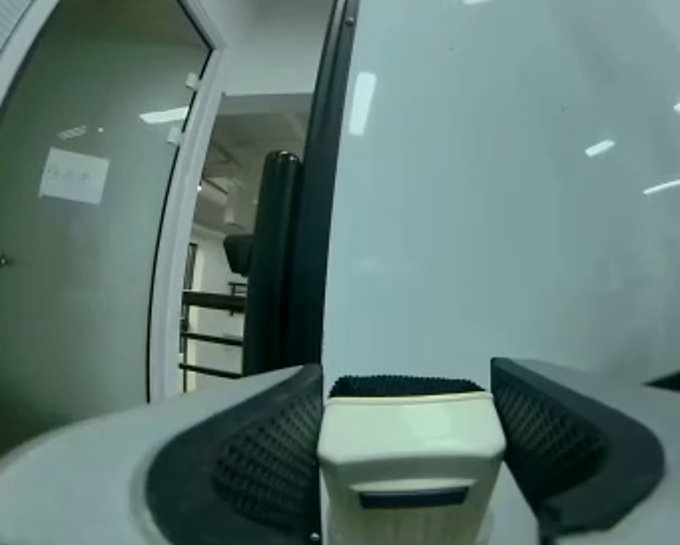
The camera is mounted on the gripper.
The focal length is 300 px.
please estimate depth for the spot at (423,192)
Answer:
The camera is 16.5 cm from the spot at (423,192).
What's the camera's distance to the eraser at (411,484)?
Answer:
Roughly 6.9 cm.
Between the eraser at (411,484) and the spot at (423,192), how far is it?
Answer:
The distance is about 14.3 cm.
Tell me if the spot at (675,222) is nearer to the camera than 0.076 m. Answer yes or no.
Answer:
No.
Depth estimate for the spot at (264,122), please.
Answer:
263.1 cm.
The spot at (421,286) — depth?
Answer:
Estimated at 16.3 cm.
